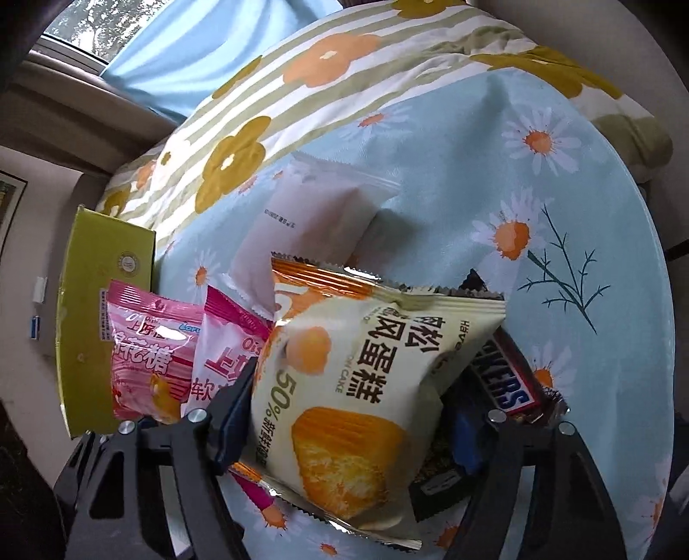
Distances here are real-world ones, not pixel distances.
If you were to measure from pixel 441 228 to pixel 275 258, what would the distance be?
86mm

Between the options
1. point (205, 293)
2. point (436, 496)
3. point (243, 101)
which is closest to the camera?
point (436, 496)

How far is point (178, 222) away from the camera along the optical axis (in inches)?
25.81

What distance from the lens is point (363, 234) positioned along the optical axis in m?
0.152

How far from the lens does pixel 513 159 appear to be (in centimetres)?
11.6

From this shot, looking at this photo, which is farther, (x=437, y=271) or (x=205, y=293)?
(x=205, y=293)

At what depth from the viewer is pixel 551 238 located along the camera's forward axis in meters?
0.102

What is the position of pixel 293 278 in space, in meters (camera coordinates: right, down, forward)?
(-0.021, -0.007, 0.108)

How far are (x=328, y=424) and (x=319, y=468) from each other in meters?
0.017

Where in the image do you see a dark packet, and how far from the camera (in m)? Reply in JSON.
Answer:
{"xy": [439, 483], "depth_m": 0.098}

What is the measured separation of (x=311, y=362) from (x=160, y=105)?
1.676 meters

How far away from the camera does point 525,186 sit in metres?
0.112

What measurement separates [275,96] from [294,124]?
0.189 metres

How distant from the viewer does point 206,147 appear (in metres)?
0.664

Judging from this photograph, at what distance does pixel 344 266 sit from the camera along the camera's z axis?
14.1cm

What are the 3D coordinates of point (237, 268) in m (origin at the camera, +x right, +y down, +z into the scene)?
(-0.067, -0.016, 0.156)

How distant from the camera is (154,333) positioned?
6.04 inches

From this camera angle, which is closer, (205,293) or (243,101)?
(205,293)
